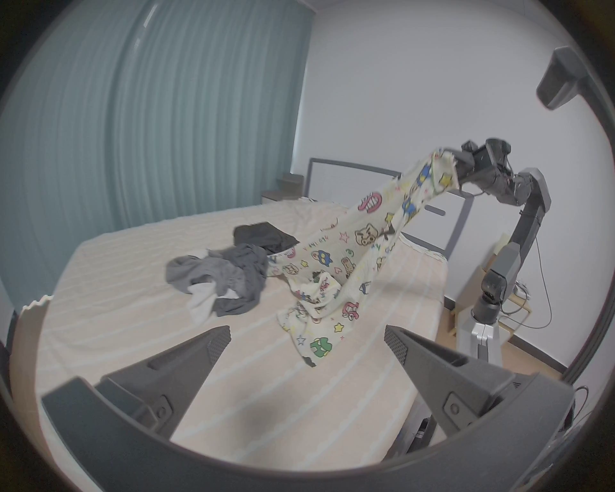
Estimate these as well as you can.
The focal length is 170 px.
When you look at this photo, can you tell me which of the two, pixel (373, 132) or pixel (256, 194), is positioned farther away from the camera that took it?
Pixel (256, 194)
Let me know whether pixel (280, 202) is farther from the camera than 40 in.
Yep
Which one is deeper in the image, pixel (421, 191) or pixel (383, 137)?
Pixel (383, 137)
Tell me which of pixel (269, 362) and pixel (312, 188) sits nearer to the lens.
Pixel (269, 362)
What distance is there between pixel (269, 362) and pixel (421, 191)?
17.8 in
